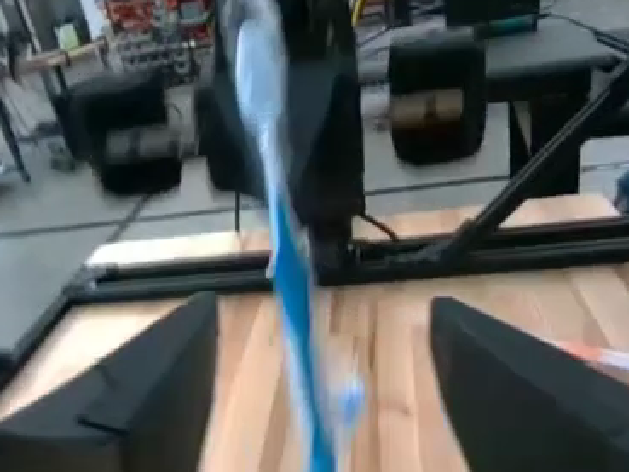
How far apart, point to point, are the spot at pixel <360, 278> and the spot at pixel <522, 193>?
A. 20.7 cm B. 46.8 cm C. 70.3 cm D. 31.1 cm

A

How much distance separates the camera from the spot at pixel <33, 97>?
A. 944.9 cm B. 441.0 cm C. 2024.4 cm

B

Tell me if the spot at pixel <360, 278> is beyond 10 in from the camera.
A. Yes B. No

A

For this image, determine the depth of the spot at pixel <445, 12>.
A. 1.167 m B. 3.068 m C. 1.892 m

A

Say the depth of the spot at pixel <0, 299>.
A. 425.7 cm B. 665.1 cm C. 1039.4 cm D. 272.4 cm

D

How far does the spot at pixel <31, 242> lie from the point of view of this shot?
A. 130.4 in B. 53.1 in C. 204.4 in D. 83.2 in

A

